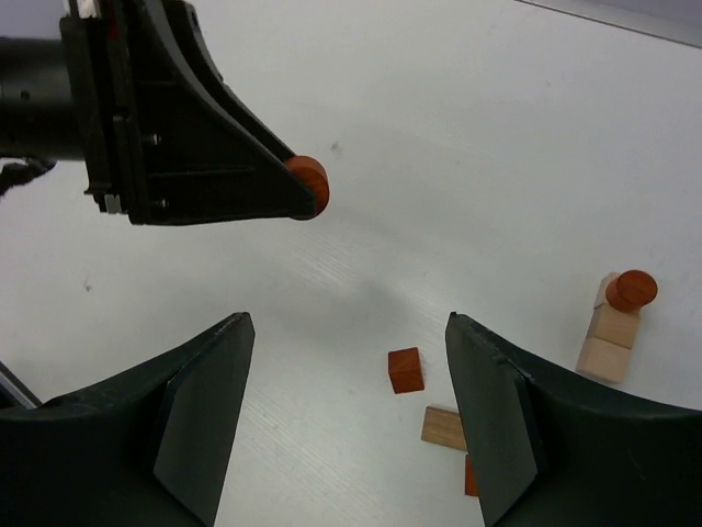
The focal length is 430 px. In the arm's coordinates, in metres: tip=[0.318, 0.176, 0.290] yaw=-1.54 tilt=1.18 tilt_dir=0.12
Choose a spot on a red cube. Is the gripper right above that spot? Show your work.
Red cube: at (405, 371)
Going straight down, the gripper lands at: (414, 371)
Offset right in the picture ≈ -0.008 m
Offset up in the picture ≈ -0.001 m
Picture right, in the arm's axes = (cos(yaw), sin(yaw)) = (cos(-1.54), sin(-1.54)) = (0.031, -1.000)
Picture up, in the arm's axes = (-sin(yaw), cos(yaw)) = (1.000, 0.031)
Move = offset right × picture right + offset up × picture up = -0.008 × (0.031, -1.000) + (-0.001) × (1.000, 0.031) = (-0.001, 0.008) m
Goal = tip + move = (0.318, 0.176) + (-0.001, 0.008) = (0.317, 0.184) m
Distance to move = √((-0.001)² + 0.008²) = 0.008 m
Lined up (within 0.02 m)? 0.008 < 0.02, so yes
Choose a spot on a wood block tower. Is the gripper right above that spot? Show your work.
Wood block tower: at (613, 331)
Going straight down, the gripper lands at: (414, 371)
Offset right in the picture ≈ 0.168 m
Offset up in the picture ≈ 0.027 m
Picture right, in the arm's axes = (cos(yaw), sin(yaw)) = (cos(-1.54), sin(-1.54)) = (0.031, -1.000)
Picture up, in the arm's axes = (-sin(yaw), cos(yaw)) = (1.000, 0.031)
Move = offset right × picture right + offset up × picture up = 0.168 × (0.031, -1.000) + 0.027 × (1.000, 0.031) = (0.032, -0.167) m
Goal = tip + move = (0.318, 0.176) + (0.032, -0.167) = (0.350, 0.009) m
Distance to move = √(0.032² + (-0.167)²) = 0.170 m
Lined up (within 0.02 m)? 0.170 ≥ 0.02, so no
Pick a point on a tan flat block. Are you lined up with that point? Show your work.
Tan flat block: at (445, 428)
Going straight down, the gripper lands at: (414, 371)
Offset right in the picture ≈ 0.025 m
Offset up in the picture ≈ -0.051 m
Picture right, in the arm's axes = (cos(yaw), sin(yaw)) = (cos(-1.54), sin(-1.54)) = (0.031, -1.000)
Picture up, in the arm's axes = (-sin(yaw), cos(yaw)) = (1.000, 0.031)
Move = offset right × picture right + offset up × picture up = 0.025 × (0.031, -1.000) + (-0.051) × (1.000, 0.031) = (-0.050, -0.027) m
Goal = tip + move = (0.318, 0.176) + (-0.050, -0.027) = (0.268, 0.149) m
Distance to move = √((-0.050)² + (-0.027)²) = 0.057 m
Lined up (within 0.02 m)? 0.057 ≥ 0.02, so no
